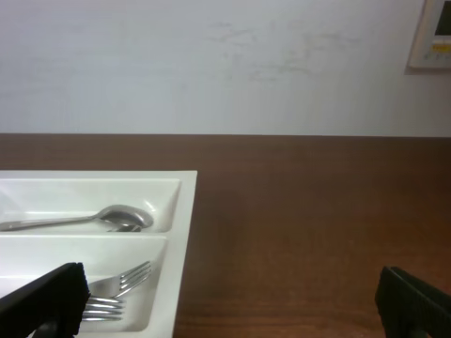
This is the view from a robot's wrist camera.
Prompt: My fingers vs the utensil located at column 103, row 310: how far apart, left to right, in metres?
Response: 0.11 metres left

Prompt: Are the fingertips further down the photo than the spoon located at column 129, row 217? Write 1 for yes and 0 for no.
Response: 1

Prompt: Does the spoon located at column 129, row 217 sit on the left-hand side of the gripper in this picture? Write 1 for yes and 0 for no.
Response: 1

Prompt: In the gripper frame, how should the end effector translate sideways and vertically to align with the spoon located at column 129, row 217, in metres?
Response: 0.12 metres left, 0.14 metres down

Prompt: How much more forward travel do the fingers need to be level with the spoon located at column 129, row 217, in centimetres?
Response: 24 centimetres

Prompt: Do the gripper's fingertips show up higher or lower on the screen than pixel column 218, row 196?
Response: lower

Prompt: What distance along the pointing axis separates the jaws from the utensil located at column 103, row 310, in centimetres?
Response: 12 centimetres

